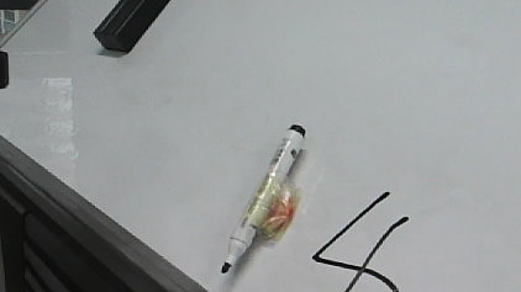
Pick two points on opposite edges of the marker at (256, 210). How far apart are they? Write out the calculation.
True size ≈ 12.7 cm
Endpoints: (224, 272), (301, 127)
Size in pixels = √((301 − 224)² + (272 − 127)²) = 164 px
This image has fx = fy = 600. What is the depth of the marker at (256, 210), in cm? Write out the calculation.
Distance = focal length × true size / size in pixels = 600 × 12.7 / 164 = 46.5 cm
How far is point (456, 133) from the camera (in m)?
0.426
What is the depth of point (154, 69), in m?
0.656
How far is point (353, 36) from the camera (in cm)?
53.4
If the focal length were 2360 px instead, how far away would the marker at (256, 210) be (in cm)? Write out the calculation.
Distance = focal length × true size / size in pixels = 2360 × 12.7 / 164 = 182.8 cm
